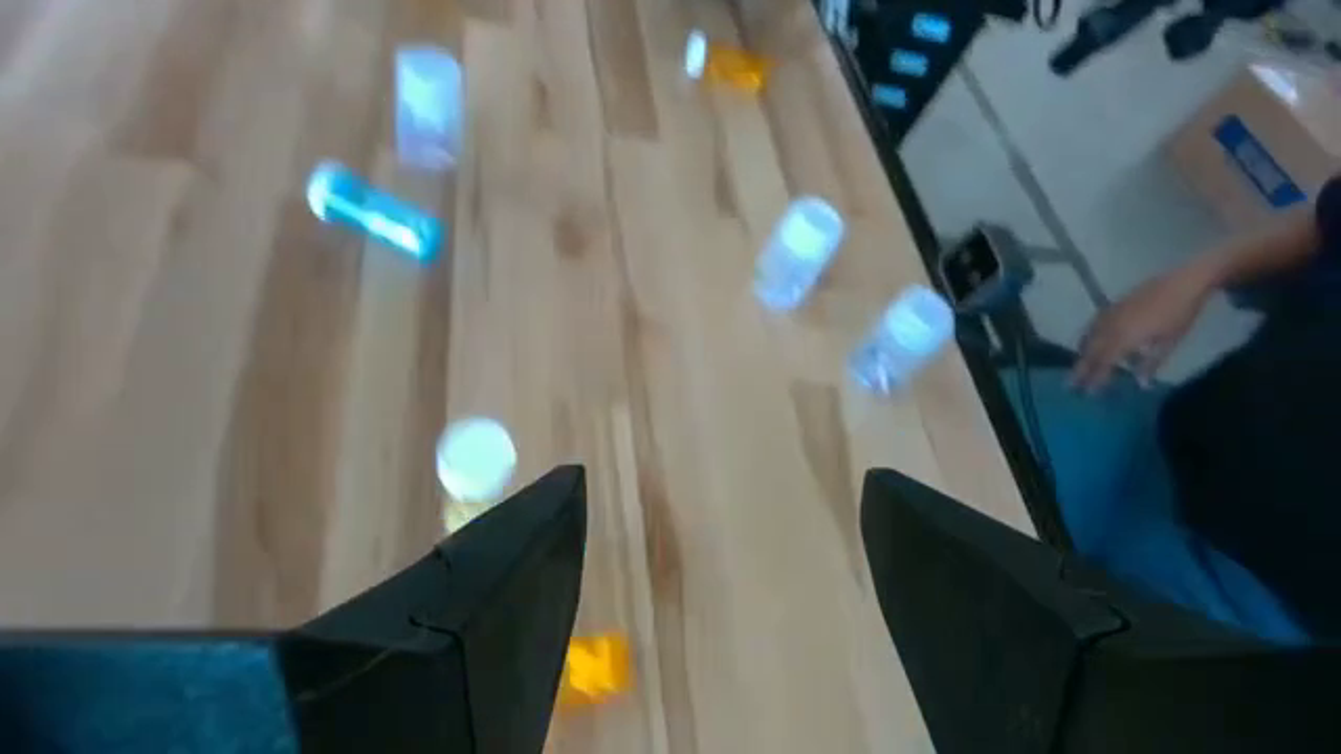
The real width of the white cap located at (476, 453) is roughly 0.027 metres.
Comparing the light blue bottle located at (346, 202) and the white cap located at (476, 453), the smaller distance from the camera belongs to the white cap.
